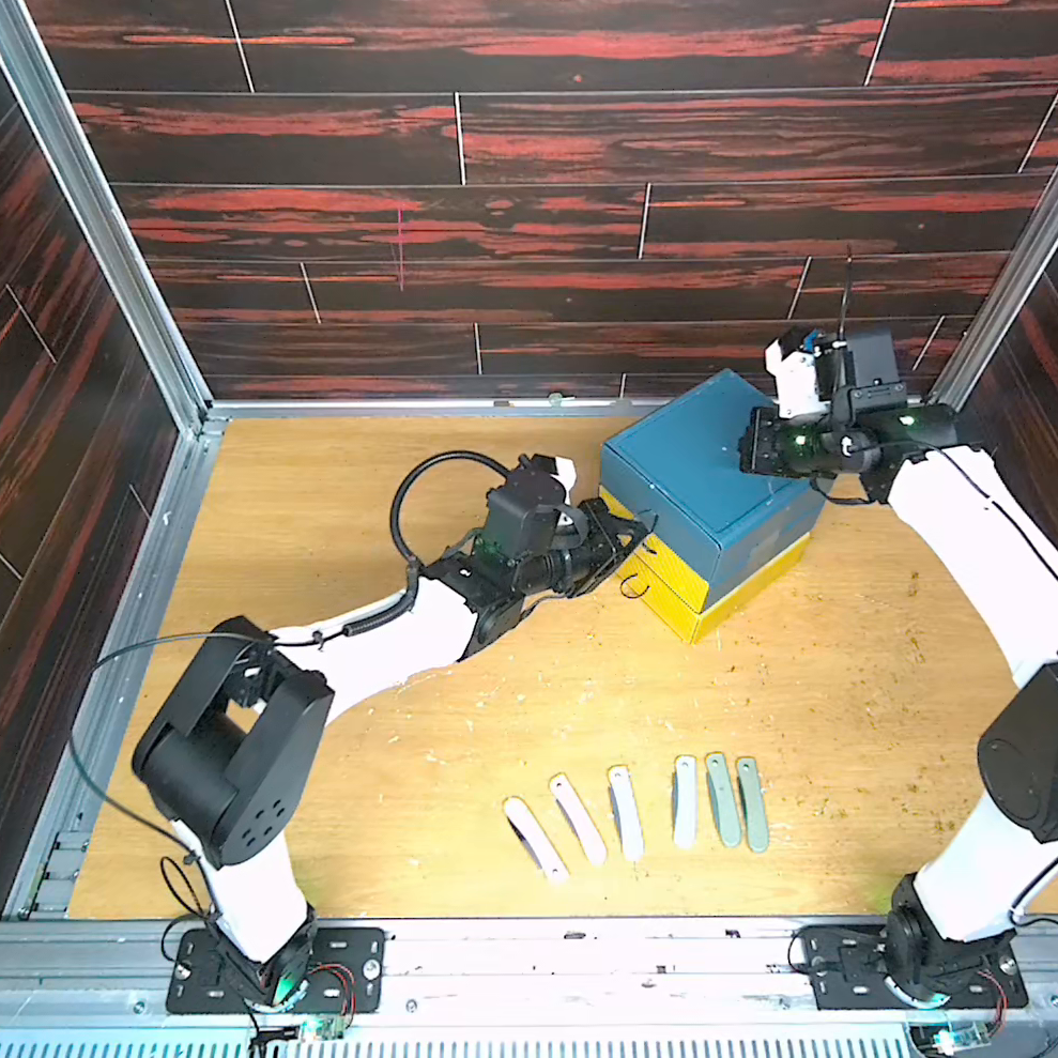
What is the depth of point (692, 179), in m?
0.95
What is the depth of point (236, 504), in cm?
114.6
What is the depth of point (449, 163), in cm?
93.2
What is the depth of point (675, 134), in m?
0.90
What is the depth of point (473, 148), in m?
0.92
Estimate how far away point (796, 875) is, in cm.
81.5
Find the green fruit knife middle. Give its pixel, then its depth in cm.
(719, 787), 85.9 cm
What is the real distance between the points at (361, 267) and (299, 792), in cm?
74.7
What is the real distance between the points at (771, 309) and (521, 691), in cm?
63.2
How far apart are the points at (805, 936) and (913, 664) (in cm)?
35.4
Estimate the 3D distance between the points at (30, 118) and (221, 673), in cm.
74.4
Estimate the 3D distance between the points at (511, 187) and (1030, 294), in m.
0.71
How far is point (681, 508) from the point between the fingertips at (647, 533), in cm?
5.0
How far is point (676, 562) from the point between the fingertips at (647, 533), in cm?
5.4
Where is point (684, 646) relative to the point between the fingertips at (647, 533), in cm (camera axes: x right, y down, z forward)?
6.2, 14.7, 11.6
